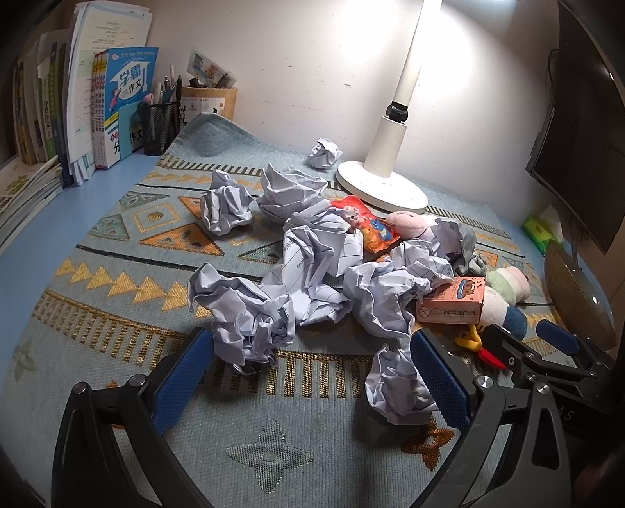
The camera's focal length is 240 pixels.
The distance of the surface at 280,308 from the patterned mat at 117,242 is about 17.8 cm.
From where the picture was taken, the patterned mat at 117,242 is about 16.8 cm away.
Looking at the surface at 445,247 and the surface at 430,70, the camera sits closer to the surface at 445,247.
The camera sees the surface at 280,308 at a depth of 10.8 cm.
